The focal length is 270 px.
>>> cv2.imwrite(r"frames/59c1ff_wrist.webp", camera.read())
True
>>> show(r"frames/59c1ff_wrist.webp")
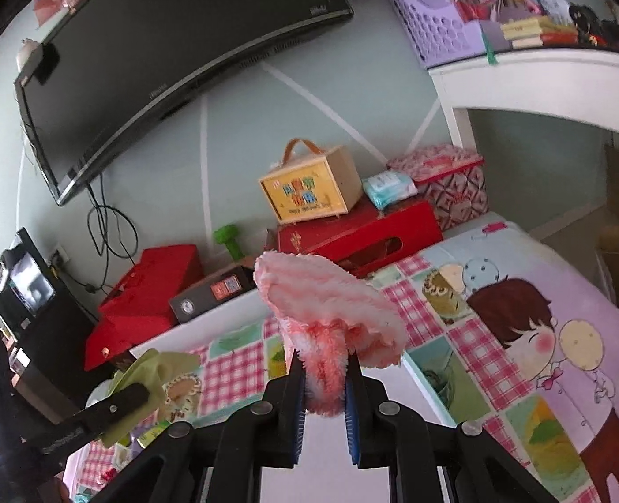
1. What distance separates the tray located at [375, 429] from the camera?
6.4 cm.
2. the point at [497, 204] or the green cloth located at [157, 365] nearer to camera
The green cloth located at [157, 365].
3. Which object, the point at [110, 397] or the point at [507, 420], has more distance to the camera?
The point at [507, 420].
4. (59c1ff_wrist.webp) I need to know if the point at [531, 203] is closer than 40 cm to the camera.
No.
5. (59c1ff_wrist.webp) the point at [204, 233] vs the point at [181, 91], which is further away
The point at [204, 233].
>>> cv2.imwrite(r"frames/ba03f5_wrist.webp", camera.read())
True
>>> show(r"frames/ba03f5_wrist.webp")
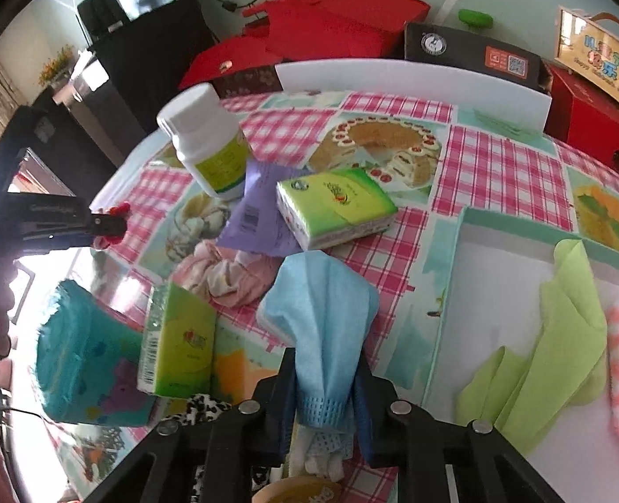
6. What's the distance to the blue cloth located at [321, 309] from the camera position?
9.9 cm.
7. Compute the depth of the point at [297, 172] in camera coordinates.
20.5 cm.
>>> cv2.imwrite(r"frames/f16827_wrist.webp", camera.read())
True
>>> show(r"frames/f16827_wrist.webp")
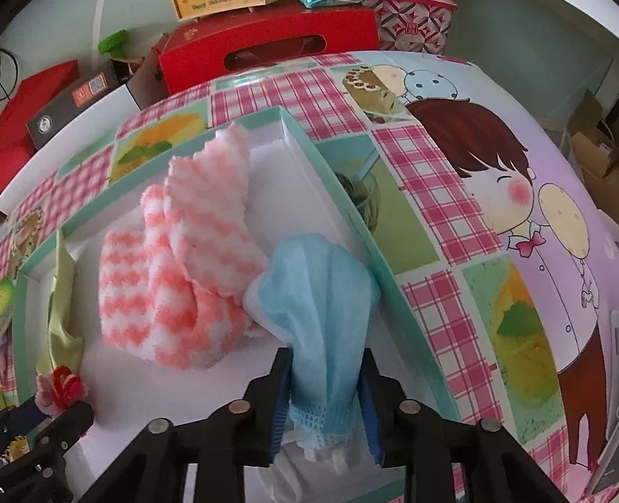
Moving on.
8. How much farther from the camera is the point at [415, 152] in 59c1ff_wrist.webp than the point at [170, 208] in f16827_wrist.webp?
56.7 cm.
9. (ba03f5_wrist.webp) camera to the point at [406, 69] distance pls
27.9 cm.
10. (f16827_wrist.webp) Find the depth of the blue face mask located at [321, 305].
9.5 cm.
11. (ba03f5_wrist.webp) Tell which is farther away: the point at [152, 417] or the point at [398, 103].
The point at [398, 103].
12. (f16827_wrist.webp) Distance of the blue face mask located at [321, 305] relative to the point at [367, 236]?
4.3 cm.
